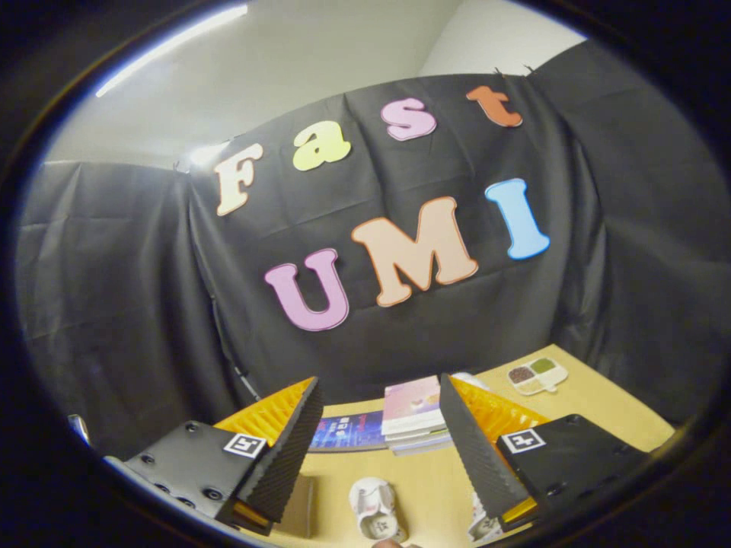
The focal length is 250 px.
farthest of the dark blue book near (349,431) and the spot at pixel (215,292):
the spot at pixel (215,292)
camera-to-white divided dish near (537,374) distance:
54.9 cm
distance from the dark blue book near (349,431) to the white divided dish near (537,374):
57.9 cm
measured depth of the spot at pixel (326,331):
92.2 cm
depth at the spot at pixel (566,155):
66.2 cm
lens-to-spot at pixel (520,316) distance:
76.2 cm
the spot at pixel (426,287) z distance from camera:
83.7 cm
